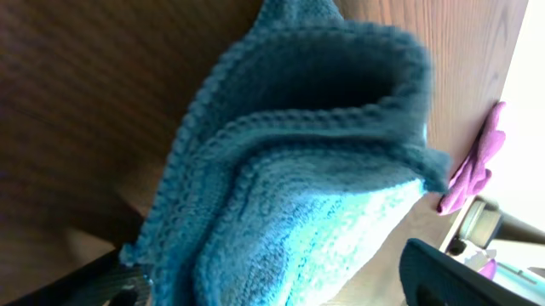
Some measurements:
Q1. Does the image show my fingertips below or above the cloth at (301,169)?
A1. below

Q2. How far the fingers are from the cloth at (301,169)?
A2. 0.039 meters

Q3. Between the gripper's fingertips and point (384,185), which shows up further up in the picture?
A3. point (384,185)

